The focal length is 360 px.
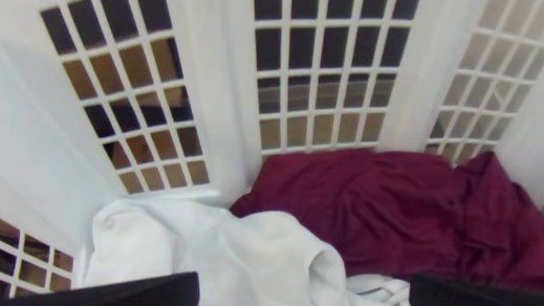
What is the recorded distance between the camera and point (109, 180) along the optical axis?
0.286 m

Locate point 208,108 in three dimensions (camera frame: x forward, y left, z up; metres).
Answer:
(0.249, 0.045, 0.031)

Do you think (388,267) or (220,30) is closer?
(220,30)

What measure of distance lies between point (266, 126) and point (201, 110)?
5.1cm

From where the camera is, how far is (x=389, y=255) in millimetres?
265

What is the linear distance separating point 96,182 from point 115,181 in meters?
0.017

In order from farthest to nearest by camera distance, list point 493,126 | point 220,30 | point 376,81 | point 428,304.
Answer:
1. point 493,126
2. point 376,81
3. point 220,30
4. point 428,304

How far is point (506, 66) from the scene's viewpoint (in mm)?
230

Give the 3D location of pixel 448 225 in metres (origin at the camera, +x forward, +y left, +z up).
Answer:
(0.274, -0.148, -0.059)

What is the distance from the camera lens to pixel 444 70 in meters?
0.236

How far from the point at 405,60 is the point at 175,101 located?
6.21 inches

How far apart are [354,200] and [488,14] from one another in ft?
0.563

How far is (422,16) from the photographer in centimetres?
19.9

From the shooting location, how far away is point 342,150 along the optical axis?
294 mm

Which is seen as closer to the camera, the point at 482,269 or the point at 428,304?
the point at 428,304

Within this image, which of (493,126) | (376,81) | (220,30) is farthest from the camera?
(493,126)

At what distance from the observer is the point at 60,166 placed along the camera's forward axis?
0.824 feet

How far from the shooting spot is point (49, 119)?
0.219 metres

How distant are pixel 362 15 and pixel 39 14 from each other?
0.187 metres

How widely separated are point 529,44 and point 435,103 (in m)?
0.092

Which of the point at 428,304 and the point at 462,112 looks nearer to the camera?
the point at 428,304

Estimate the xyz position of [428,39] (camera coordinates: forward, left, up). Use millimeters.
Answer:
(214, -100, 77)

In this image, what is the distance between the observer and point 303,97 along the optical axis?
25.1 cm
